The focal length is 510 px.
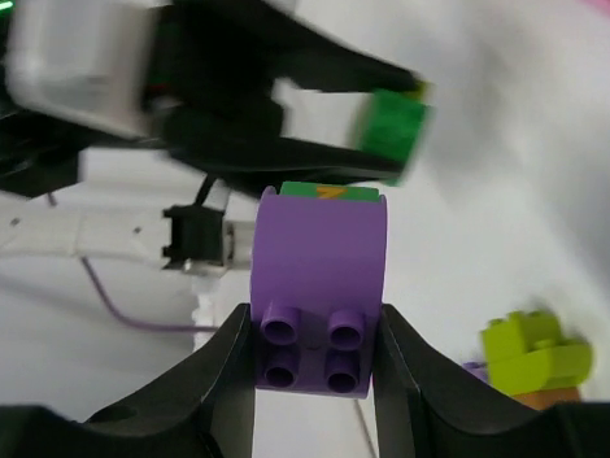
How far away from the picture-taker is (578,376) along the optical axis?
9.99 inches

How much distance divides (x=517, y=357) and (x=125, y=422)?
243 mm

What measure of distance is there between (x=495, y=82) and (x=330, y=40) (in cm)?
13.8

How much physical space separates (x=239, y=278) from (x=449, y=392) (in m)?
0.858

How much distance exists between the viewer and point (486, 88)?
0.343 m

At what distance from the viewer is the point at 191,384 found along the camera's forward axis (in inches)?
3.42

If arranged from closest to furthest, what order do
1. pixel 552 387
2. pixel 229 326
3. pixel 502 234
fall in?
pixel 229 326, pixel 552 387, pixel 502 234

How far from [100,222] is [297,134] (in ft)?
0.904

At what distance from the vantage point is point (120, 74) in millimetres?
213

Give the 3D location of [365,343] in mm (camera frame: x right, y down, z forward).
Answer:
(15, 28, 126)

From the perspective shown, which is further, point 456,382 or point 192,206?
point 192,206

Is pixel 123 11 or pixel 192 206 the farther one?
pixel 192 206

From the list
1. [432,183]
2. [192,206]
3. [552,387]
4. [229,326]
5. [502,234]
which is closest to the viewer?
[229,326]

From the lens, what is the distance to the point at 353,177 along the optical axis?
27.3cm

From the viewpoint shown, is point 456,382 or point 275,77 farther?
point 275,77

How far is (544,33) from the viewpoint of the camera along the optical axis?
0.297 meters

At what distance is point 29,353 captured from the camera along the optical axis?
4.391ft

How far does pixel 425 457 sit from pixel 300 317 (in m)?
0.056

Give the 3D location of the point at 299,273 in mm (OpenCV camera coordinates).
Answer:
(-1, 10, 121)

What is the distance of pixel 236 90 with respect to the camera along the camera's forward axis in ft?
0.853

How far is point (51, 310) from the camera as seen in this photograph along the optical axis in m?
1.274

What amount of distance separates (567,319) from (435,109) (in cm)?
19.5

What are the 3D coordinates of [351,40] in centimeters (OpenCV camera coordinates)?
(5.0, -20.1, 54.8)
